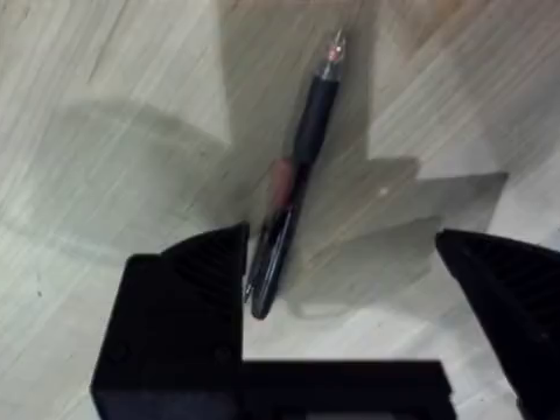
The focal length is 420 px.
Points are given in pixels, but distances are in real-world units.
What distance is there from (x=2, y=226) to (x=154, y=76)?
3.80 inches

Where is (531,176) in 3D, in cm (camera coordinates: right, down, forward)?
(12.1, -1.6, 21.6)

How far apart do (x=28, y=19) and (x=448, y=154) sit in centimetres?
17.8

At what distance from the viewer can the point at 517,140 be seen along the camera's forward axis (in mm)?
203

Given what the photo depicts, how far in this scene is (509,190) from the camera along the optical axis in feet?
0.716

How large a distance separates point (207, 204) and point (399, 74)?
0.097 metres

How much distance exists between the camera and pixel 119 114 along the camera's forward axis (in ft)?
0.533

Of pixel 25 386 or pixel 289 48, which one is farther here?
pixel 25 386

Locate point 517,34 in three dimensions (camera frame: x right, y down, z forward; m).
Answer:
(0.093, -0.069, 0.177)

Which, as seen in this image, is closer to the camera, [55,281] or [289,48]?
[289,48]

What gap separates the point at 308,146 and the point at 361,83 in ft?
0.107

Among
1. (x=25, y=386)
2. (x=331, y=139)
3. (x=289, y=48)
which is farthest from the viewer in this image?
(x=25, y=386)

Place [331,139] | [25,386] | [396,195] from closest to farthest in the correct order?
[331,139], [396,195], [25,386]

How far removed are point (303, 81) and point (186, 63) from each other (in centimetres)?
4.6

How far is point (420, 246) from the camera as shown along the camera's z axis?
227 mm

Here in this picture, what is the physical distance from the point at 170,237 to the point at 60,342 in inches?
3.58

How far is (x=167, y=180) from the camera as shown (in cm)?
18.1

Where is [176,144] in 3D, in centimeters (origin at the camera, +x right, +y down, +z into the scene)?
(-4.3, -2.7, 17.3)

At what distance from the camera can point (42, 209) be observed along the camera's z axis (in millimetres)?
177

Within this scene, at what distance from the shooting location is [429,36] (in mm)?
170

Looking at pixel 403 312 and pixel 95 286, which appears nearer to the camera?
pixel 95 286

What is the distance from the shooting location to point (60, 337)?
8.53 inches

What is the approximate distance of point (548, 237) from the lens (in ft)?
0.789
